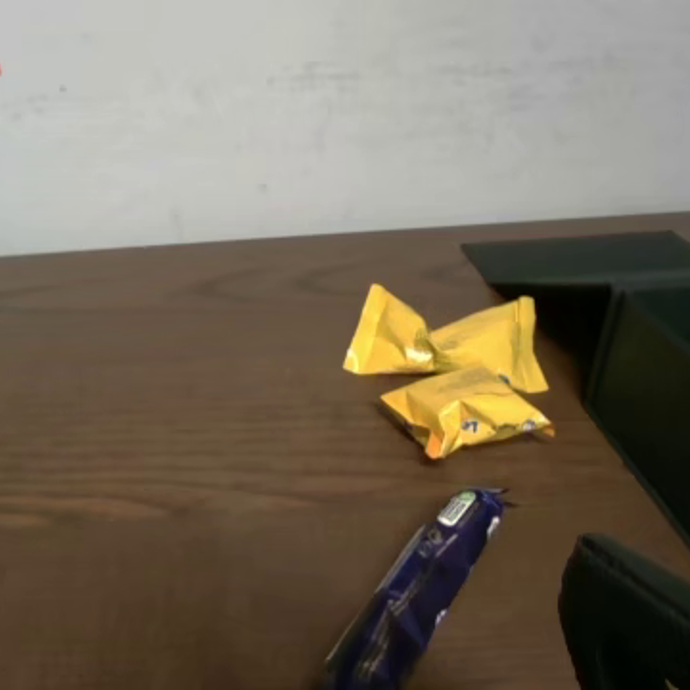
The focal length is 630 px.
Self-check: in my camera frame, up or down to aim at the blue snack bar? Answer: down
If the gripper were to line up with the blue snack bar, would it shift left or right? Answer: right
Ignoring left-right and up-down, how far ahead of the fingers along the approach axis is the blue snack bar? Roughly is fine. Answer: 108 mm
